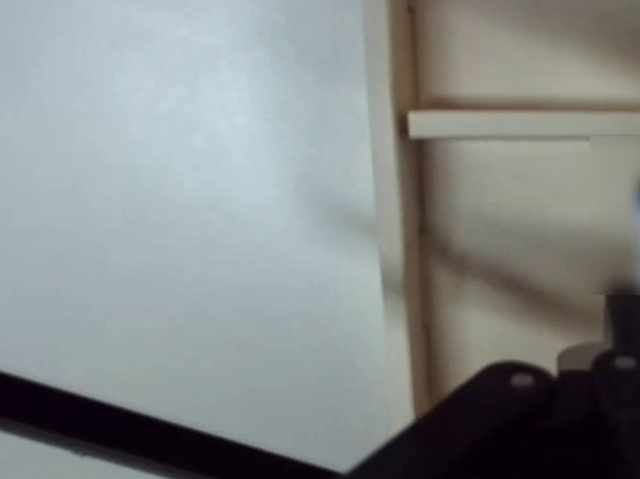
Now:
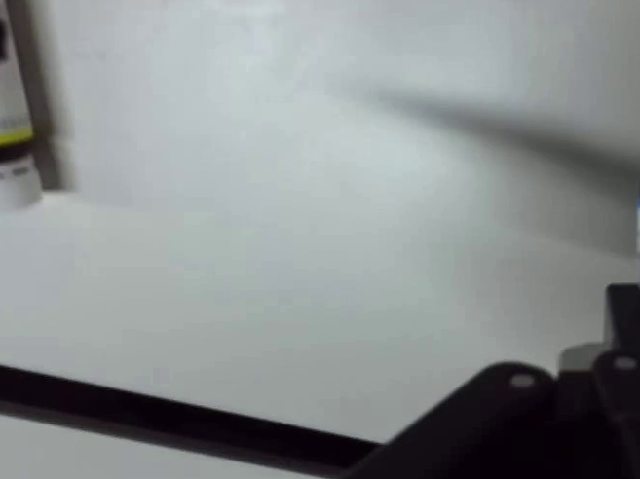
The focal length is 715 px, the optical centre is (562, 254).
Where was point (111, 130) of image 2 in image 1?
out of view
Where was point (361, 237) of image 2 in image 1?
out of view
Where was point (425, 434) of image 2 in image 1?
on the gripper
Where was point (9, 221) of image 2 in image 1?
out of view
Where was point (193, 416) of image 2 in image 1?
out of view
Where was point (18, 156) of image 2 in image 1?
out of view
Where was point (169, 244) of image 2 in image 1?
out of view
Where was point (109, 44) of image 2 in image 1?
out of view
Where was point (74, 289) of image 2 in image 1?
out of view
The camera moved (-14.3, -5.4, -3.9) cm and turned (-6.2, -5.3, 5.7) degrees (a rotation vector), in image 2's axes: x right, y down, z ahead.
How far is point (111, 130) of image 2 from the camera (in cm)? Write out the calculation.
Match in image 1: out of view, so can't triangulate
Depth by eye ≈ 21.2 cm
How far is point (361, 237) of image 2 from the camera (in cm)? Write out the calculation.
Match in image 1: out of view, so can't triangulate
Depth by eye ≈ 22.6 cm
